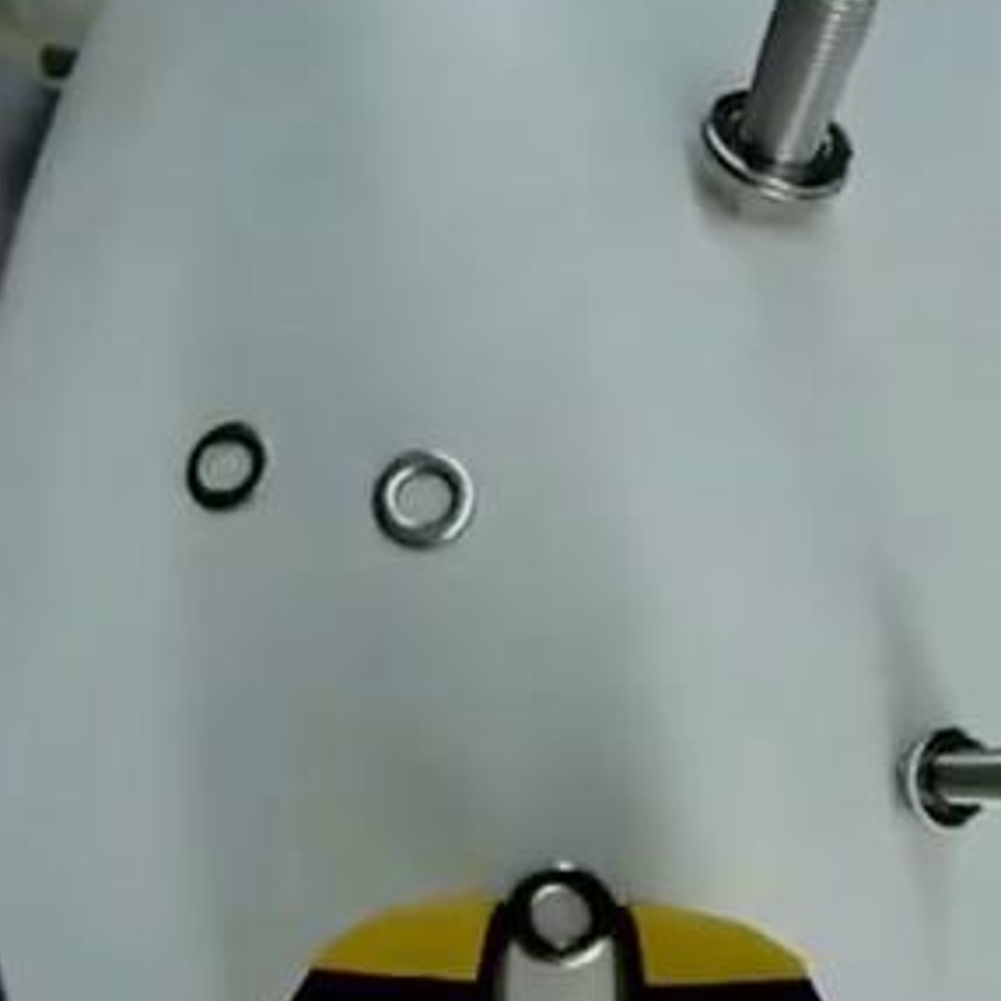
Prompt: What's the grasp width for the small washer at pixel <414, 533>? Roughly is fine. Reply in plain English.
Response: My estimate is 2 cm.

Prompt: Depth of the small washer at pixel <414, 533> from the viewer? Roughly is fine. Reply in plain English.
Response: The camera is 14 cm from the small washer at pixel <414, 533>.

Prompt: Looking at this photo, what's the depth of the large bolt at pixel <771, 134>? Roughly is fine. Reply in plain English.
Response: Depth: 13 cm.

